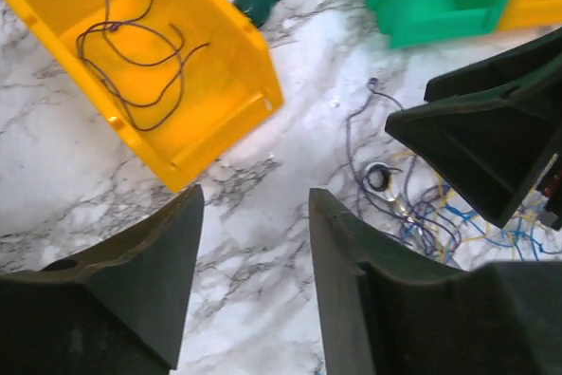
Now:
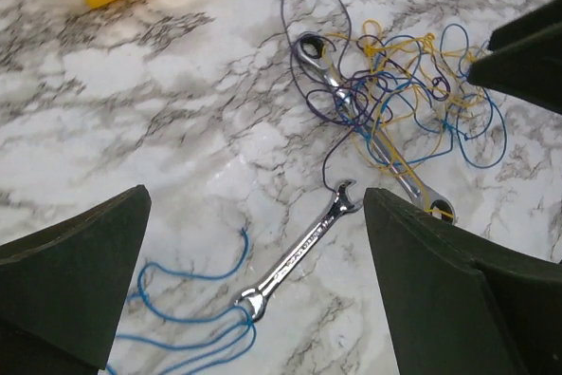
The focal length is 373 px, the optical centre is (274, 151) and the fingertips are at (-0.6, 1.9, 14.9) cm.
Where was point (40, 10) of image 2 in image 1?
[130, 189]
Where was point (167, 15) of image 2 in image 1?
[238, 169]
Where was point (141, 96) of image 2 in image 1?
[222, 256]
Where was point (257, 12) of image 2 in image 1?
[323, 145]
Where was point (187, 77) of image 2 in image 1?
[260, 230]
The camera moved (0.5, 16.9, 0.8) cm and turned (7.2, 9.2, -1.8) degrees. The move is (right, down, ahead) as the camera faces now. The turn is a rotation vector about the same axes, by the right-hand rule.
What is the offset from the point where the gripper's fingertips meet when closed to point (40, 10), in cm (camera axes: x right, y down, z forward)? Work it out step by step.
Same point in image 1: (130, 189)
Lens distortion: small
Corrected for the turn = (130, 189) rotated by (-7.2, -9.2, 1.8) degrees = (50, 236)
Disparity in y = 236 - 10 = 226 px
Pixels from centre = 236 - 151 = 85 px
Depth = (focal length * move down - pixels from centre * move ahead) / disparity = (373 * 16.9 - 85 * 0.8) / 226 = (6303.7 - 68) / 226 = 6235.7 / 226 = 27.6 cm
Right of the camera: about -17.6 cm
Down from the camera: about -10.6 cm
Offset = (right, down, depth) - fingertips = (-17.6, -10.6, 27.6) - (-0.6, 1.9, 14.9) = (-17.0, -12.5, 12.7) cm
Between the fingers? no
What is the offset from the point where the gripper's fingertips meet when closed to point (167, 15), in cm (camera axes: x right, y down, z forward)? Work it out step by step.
Same point in image 1: (238, 169)
Lens distortion: small
Corrected for the turn = (238, 169) rotated by (-7.2, -9.2, 1.8) degrees = (174, 216)
Disparity in y = 216 - 15 = 201 px
Pixels from centre = 216 - 151 = 65 px
Depth = (focal length * move down - pixels from centre * move ahead) / disparity = (373 * 16.9 - 65 * 0.8) / 201 = (6303.7 - 52) / 201 = 6251.7 / 201 = 31.1 cm
Right of the camera = (x - centre x) * depth / focal length = (167 - 274) * 31.1 / 373 = -8.9 cm
Down from the camera = (y - centre y) * depth / focal length = (15 - 151) * 31.1 / 373 = -11.3 cm
Offset = (right, down, depth) - fingertips = (-8.9, -11.3, 31.1) - (-0.6, 1.9, 14.9) = (-8.3, -13.2, 16.2) cm
Between the fingers? no
